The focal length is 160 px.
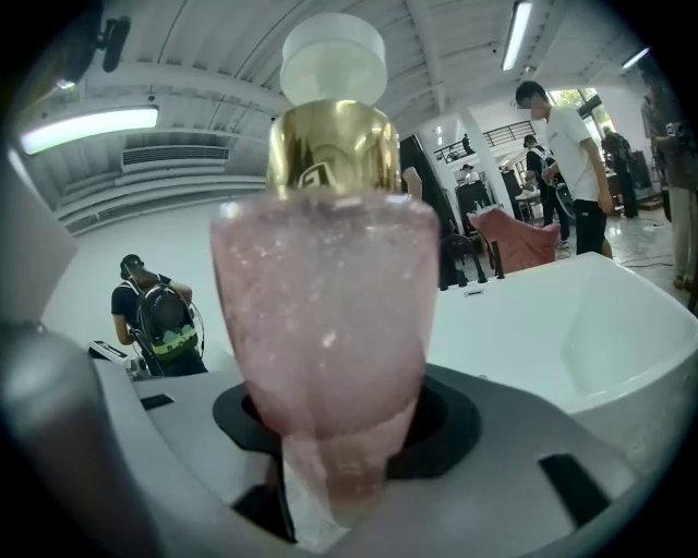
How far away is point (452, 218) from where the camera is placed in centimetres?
296.2

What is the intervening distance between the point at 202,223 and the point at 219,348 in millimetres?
1795

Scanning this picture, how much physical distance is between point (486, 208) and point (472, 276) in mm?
1468

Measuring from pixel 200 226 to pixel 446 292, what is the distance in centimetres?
302.8

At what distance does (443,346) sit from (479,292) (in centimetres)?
37.5

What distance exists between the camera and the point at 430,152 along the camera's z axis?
2.728 m

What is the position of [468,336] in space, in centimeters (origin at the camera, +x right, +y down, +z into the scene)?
(65.8, 33.4, 77.3)

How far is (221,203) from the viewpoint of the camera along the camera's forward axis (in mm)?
2177

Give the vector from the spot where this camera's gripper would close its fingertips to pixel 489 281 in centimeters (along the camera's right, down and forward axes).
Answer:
(72.0, -2.5, 59.2)

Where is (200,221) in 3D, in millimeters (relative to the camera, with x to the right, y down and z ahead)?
(-2210, -806, 1872)

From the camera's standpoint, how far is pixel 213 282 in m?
1.900

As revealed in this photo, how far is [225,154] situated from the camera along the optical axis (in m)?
1.632

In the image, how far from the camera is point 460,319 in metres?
0.792

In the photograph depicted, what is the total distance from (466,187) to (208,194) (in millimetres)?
4608

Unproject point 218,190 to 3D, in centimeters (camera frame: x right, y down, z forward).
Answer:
(-217.1, -142.7, 211.8)

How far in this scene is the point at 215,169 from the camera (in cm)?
166.2

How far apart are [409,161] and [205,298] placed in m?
4.932

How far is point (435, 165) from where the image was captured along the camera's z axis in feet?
9.123

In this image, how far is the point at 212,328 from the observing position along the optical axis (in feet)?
5.745
